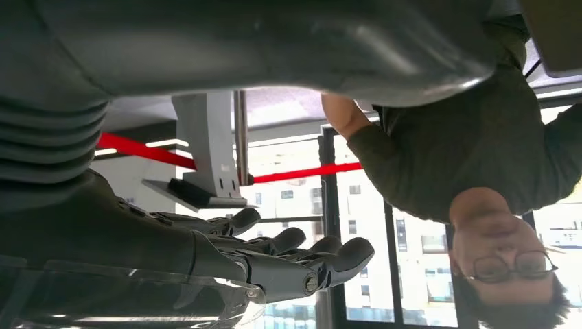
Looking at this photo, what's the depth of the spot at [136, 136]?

3.32 metres

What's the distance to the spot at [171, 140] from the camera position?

3.20 metres

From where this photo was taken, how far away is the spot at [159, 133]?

3.24 metres

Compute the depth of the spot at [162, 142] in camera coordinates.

3.22 metres

